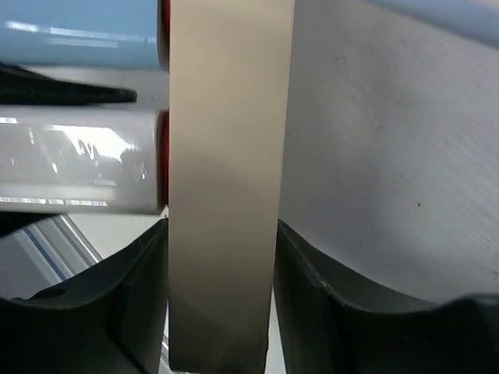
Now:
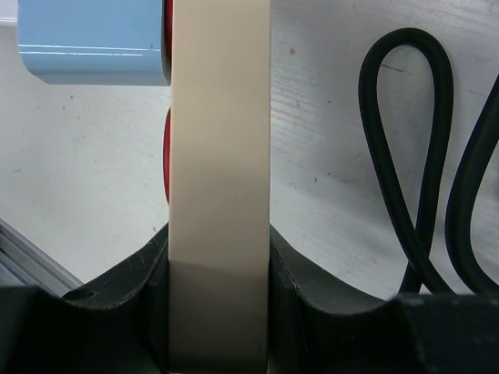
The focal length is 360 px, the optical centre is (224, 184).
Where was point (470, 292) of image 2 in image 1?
on the gripper
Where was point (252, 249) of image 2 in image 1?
moved
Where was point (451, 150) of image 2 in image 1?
out of view
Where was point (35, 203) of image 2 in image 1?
hidden
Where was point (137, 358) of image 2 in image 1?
on the gripper
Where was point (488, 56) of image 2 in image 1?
out of view
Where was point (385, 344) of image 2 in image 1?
on the gripper
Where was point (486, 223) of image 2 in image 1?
out of view
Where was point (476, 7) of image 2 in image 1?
out of view
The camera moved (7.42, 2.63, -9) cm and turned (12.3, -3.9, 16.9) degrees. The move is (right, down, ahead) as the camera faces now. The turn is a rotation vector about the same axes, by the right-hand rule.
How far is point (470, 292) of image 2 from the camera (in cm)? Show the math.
Same point in image 1: it moves with the camera, so can't triangulate
Estimated depth ≈ 3.4 cm
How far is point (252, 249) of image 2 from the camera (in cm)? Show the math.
Same point in image 1: it moved, so can't triangulate
Estimated depth ≈ 9.9 cm
